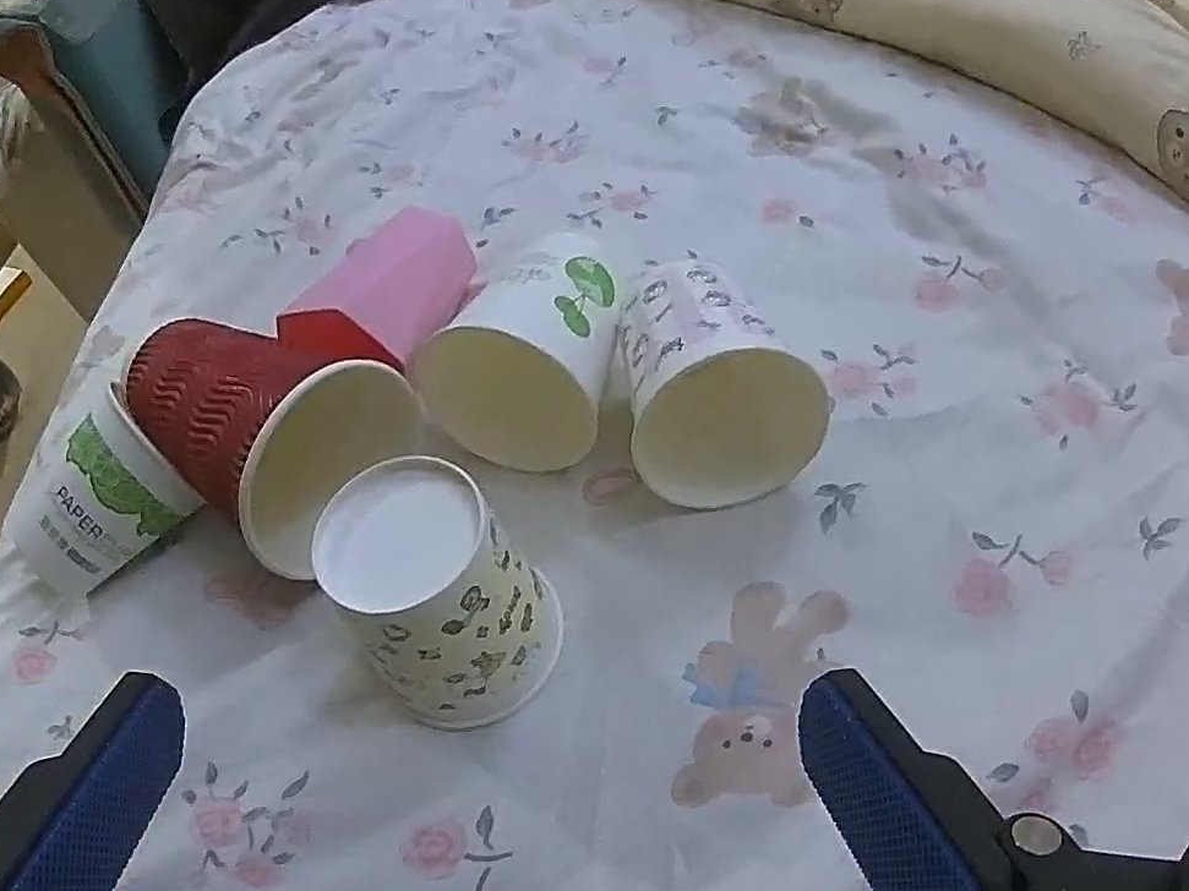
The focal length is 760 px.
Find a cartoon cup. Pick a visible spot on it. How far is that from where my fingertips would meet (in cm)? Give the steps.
Where the fingertips would meet: at (496, 673), depth ≈ 12.9 cm
Cartoon cup: at (510, 376), depth ≈ 26.6 cm
Forward = object depth − fingertip depth = 26.6 − 12.9 = 13.7 cm
Right of the fingertips ≈ 0.6 cm
Down from the fingertips ≈ -6.8 cm
Distance = √(forward² + right² + down²) = √(13.7² + 0.6² + (-6.8)²) = 15.3 cm
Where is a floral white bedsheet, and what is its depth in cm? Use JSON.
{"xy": [1135, 541], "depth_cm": 19.1}
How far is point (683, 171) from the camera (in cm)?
39.1
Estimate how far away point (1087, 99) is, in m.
0.27
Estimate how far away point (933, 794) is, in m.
0.07
